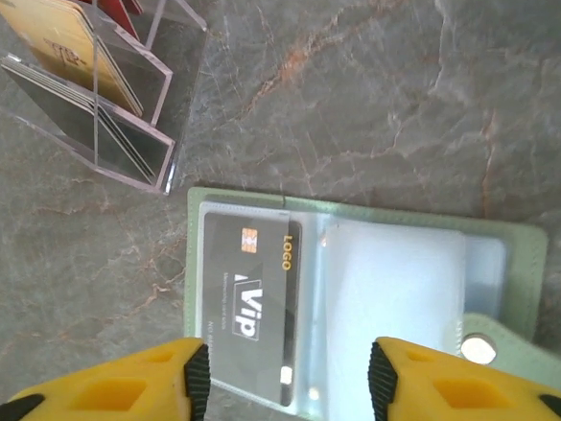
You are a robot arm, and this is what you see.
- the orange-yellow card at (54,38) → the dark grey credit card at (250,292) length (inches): 6.0
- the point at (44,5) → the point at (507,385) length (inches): 8.1
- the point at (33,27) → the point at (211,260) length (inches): 5.6
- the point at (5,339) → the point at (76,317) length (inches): 5.1
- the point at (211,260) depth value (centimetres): 18.9
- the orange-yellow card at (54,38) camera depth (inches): 7.0
